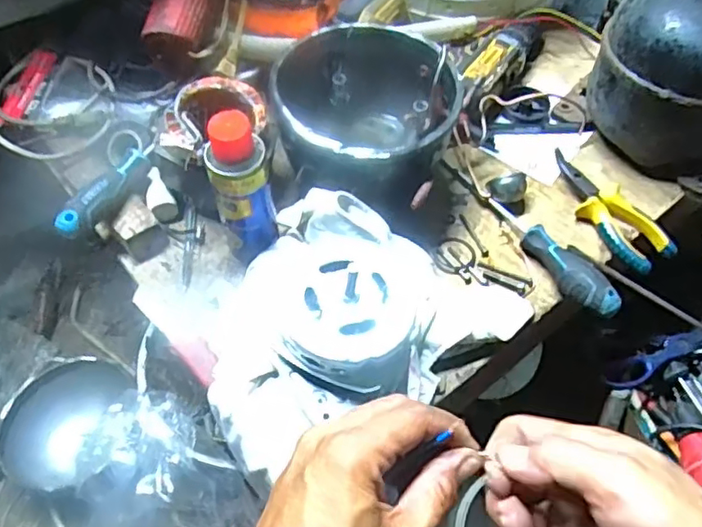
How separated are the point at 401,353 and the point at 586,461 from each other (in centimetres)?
20.4

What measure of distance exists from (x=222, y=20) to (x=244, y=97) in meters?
0.149

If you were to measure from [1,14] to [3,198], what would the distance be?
31.3 cm

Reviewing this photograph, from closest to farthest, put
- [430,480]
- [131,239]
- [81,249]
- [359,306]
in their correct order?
1. [430,480]
2. [359,306]
3. [131,239]
4. [81,249]

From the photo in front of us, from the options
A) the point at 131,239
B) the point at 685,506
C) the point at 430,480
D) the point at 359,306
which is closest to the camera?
the point at 685,506

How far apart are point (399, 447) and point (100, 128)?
0.528 meters

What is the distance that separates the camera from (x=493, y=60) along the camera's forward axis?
714 millimetres

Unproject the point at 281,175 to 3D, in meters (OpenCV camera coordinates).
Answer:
(-0.078, -0.099, 0.701)

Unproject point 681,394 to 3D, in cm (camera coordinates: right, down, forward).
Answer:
(40.6, 16.1, 76.1)

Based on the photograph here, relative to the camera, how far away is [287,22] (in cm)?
73.3

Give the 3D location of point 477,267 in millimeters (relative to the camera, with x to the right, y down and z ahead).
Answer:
(127, 4, 621)

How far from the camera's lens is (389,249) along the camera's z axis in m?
0.577

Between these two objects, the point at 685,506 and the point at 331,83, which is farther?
the point at 331,83

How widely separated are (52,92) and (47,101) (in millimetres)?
15

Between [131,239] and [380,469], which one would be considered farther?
[131,239]

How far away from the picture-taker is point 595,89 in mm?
669

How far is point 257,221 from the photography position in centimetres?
58.0

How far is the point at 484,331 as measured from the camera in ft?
1.805

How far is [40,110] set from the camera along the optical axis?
0.679 meters

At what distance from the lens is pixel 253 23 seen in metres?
0.719

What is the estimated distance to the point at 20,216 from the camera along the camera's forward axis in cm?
99.4

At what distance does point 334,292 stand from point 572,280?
0.236 metres
